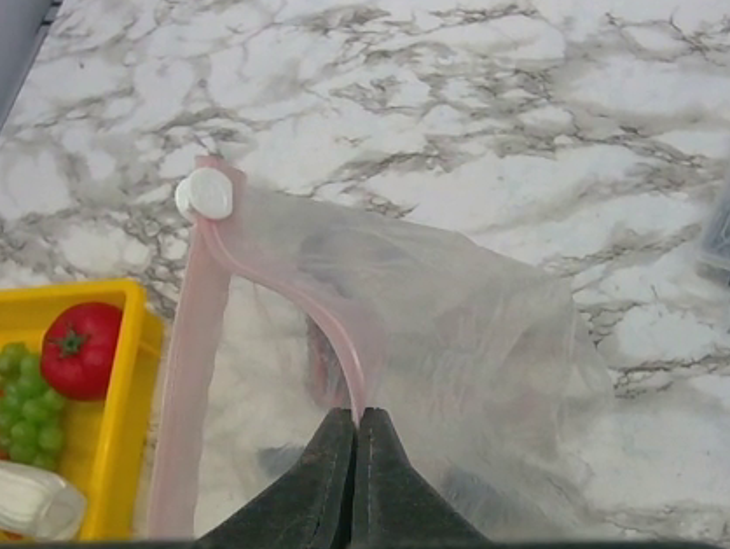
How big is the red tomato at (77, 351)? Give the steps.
Real size ~ 7.8 cm
Opposite edges: (68, 396), (88, 302)
Apparent size = sqrt((88 - 68)**2 + (396 - 302)**2) = 96 px
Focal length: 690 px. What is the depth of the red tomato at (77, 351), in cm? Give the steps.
Distance from the camera = focal length * real size / apparent size = 690 * 7.8 / 96 = 56.1 cm
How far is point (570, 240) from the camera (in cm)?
52.8
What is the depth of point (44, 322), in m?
0.617
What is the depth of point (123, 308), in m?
0.574
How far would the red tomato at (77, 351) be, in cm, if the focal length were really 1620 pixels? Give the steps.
Distance from the camera = focal length * real size / apparent size = 1620 * 7.8 / 96 = 131.6 cm
